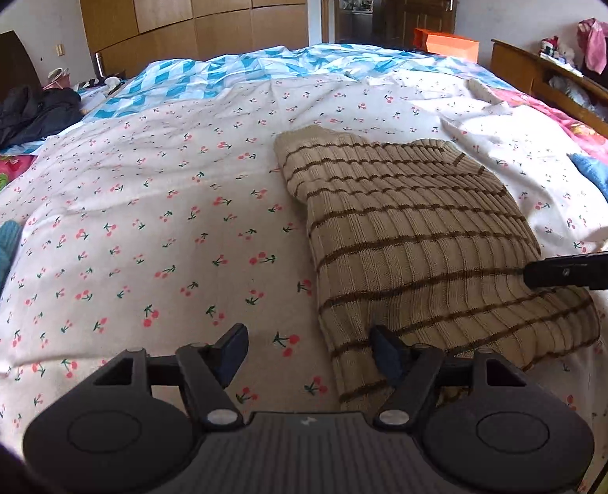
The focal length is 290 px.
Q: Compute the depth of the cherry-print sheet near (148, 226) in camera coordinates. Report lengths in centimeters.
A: I'd say 24.9 cm.
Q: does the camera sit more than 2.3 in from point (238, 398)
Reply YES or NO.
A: YES
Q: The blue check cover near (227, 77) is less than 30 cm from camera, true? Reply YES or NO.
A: NO
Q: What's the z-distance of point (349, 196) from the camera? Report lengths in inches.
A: 7.8 in.
